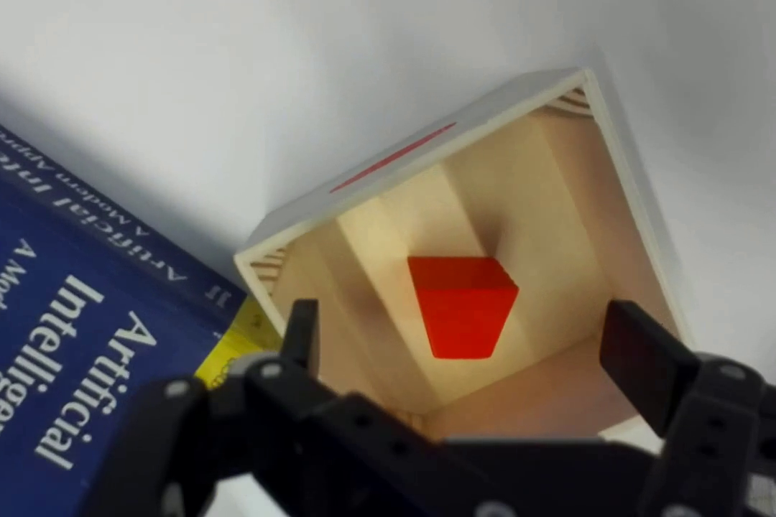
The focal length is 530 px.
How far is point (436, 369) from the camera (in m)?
0.26
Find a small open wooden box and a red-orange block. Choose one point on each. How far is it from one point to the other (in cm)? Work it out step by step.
Small open wooden box: pixel (529, 179), depth ≈ 23.5 cm
Red-orange block: pixel (463, 316), depth ≈ 22.0 cm
Difference across the image ≈ 6.7 cm
Depth difference = 23.5 − 22.0 = 1.5 cm
Total distance = √(difference across the image² + depth difference²) = √(6.7² + 1.5²) = 6.9 cm
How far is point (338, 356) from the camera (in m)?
0.25
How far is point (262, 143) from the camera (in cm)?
23.0
